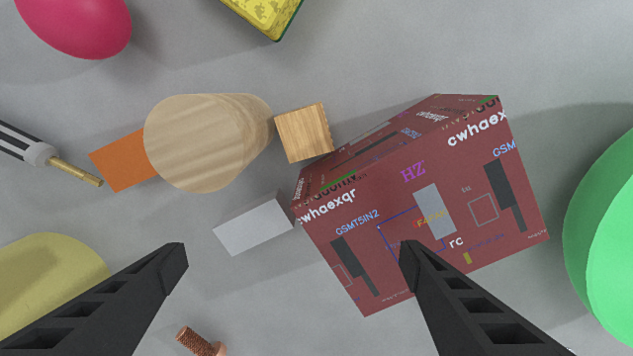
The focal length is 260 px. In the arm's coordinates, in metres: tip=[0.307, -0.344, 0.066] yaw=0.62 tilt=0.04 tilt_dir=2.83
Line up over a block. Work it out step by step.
Block: at (255, 222)
Where the gripper would land: (305, 187)
Gap right in the picture ~ -0.031 m
Gap up in the picture ~ -0.017 m
Picture right, in the arm's axes = (cos(yaw), sin(yaw)) = (cos(0.62), sin(0.62)) = (0.814, 0.581)
Picture up, in the arm's axes = (-sin(yaw), cos(yaw)) = (-0.581, 0.814)
Move = gap right * picture right + gap up * picture up = -0.031 * (0.814, 0.581) + (-0.017) * (-0.581, 0.814) = (-0.015, -0.032) m
New position = tip + move = (0.307, -0.344) + (-0.015, -0.032) = (0.292, -0.376) m
Length of the move = sqrt((-0.015)**2 + (-0.032)**2) = 0.035 m
Lined up to begin with (within 0.02 m)? 0.035 >= 0.02, so no
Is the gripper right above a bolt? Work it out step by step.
Bolt: at (199, 343)
Where the gripper would land: (305, 187)
Gap right in the picture ~ -0.087 m
Gap up in the picture ~ -0.130 m
Picture right, in the arm's axes = (cos(yaw), sin(yaw)) = (cos(0.62), sin(0.62)) = (0.814, 0.581)
Picture up, in the arm's axes = (-sin(yaw), cos(yaw)) = (-0.581, 0.814)
Move = gap right * picture right + gap up * picture up = -0.087 * (0.814, 0.581) + (-0.130) * (-0.581, 0.814) = (0.005, -0.156) m
New position = tip + move = (0.307, -0.344) + (0.005, -0.156) = (0.312, -0.500) m
Length of the move = sqrt(0.005**2 + (-0.156)**2) = 0.156 m
Lined up (within 0.02 m)? 0.156 >= 0.02, so no
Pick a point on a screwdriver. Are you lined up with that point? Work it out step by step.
Screwdriver: at (39, 152)
Where the gripper would land: (305, 187)
Gap right in the picture ~ -0.162 m
Gap up in the picture ~ 0.027 m
Picture right, in the arm's axes = (cos(yaw), sin(yaw)) = (cos(0.62), sin(0.62)) = (0.814, 0.581)
Picture up, in the arm's axes = (-sin(yaw), cos(yaw)) = (-0.581, 0.814)
Move = gap right * picture right + gap up * picture up = -0.162 * (0.814, 0.581) + 0.027 * (-0.581, 0.814) = (-0.148, -0.072) m
New position = tip + move = (0.307, -0.344) + (-0.148, -0.072) = (0.159, -0.416) m
Length of the move = sqrt((-0.148)**2 + (-0.072)**2) = 0.165 m
Lined up (within 0.02 m)? 0.165 >= 0.02, so no
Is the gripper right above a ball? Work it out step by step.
Ball: at (79, 26)
Where the gripper would land: (305, 187)
Gap right in the picture ~ -0.097 m
Gap up in the picture ~ 0.091 m
Picture right, in the arm's axes = (cos(yaw), sin(yaw)) = (cos(0.62), sin(0.62)) = (0.814, 0.581)
Picture up, in the arm's axes = (-sin(yaw), cos(yaw)) = (-0.581, 0.814)
Move = gap right * picture right + gap up * picture up = -0.097 * (0.814, 0.581) + 0.091 * (-0.581, 0.814) = (-0.132, 0.018) m
New position = tip + move = (0.307, -0.344) + (-0.132, 0.018) = (0.175, -0.326) m
Length of the move = sqrt((-0.132)**2 + 0.018**2) = 0.133 m
Lined up (within 0.02 m)? 0.133 >= 0.02, so no
